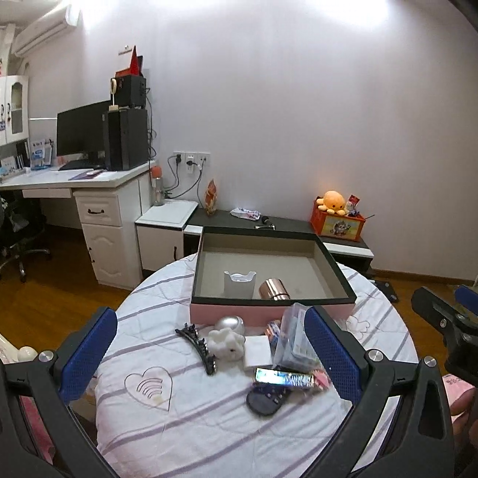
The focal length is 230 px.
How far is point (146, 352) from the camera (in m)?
0.292
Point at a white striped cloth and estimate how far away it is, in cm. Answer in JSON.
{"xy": [196, 416], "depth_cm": 21.3}
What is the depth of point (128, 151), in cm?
117.4
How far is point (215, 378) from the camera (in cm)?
26.3
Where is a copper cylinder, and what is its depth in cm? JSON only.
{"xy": [274, 289], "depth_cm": 36.1}
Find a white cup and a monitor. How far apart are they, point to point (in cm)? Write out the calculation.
White cup: at (239, 283), depth ≈ 36.0 cm
Monitor: at (82, 134), depth ≈ 130.1 cm
Offset in the image plane ≈ 126.4 cm
Depth offset = 130.1 - 36.0 = 94.1 cm
Distance = √(offset in the image plane² + depth offset²) = √(126.4² + 94.1²) = 157.6 cm
